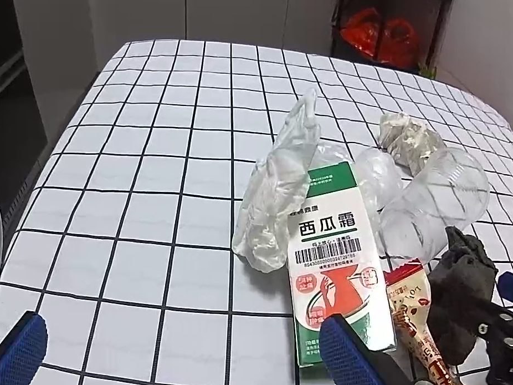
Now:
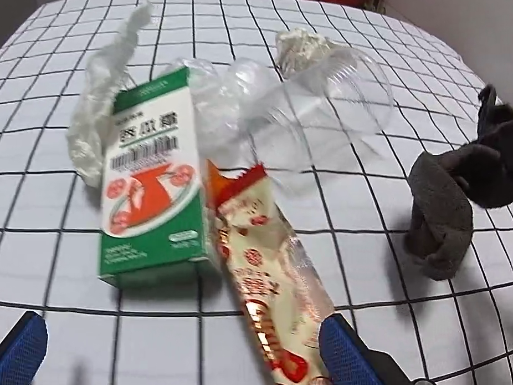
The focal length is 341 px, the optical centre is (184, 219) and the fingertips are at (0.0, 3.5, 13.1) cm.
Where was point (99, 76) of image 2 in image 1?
[293, 171]
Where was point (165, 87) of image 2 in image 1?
[333, 183]
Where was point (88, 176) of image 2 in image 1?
[267, 263]
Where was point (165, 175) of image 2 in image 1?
[355, 275]
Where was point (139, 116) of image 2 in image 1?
[315, 210]
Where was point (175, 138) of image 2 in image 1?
[357, 240]
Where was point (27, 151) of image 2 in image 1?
[170, 216]
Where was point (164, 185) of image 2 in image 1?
[354, 285]
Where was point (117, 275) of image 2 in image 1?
[316, 363]
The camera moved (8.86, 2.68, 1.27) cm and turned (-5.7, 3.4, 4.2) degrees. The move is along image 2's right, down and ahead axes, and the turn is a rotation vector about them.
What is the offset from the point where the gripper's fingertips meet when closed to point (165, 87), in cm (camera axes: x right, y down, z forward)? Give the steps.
Same point in image 1: (333, 183)
Lens distortion: too large to triangulate
Estimated depth ~ 18.3 cm
Right of the camera ~ -1.1 cm
Down from the camera ~ -7.5 cm
From the fingertips = (right, down, depth) - fingertips = (-1.1, -7.5, 18.3) - (0.0, 3.5, 13.1) = (-1.1, -11.0, 5.2) cm
Between the fingers? no
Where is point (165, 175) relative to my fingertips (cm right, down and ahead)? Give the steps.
Same point in image 1: (355, 275)
Lens distortion: too large to triangulate
Estimated depth ~ 15.4 cm
Right of the camera = (x - centre x) * depth / focal length = (165 - 184) * 15.4 / 341 = -0.9 cm
Down from the camera = (y - centre y) * depth / focal length = (175 - 219) * 15.4 / 341 = -2.0 cm
From the fingertips = (right, down, depth) - fingertips = (-0.9, -2.0, 15.4) - (0.0, 3.5, 13.1) = (-0.9, -5.5, 2.3) cm
Between the fingers? no
